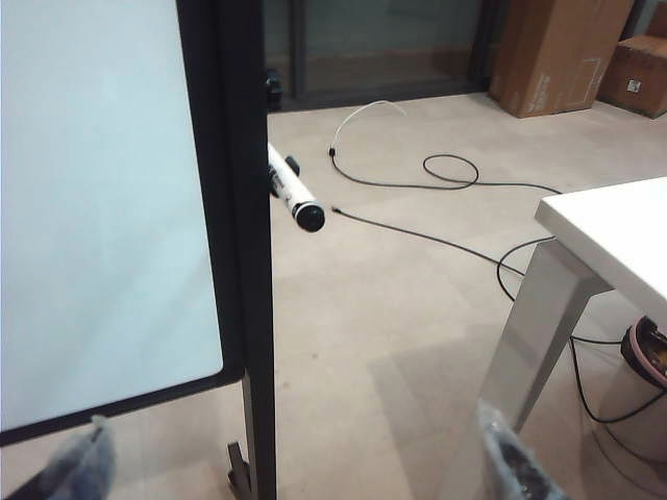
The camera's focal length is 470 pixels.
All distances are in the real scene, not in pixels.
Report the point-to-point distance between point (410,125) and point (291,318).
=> 145 centimeters.
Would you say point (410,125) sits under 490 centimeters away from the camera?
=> Yes.
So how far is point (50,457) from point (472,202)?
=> 154 centimeters.
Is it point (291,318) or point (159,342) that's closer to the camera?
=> Point (159,342).
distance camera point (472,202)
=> 185 centimeters.
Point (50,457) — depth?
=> 100 centimeters.
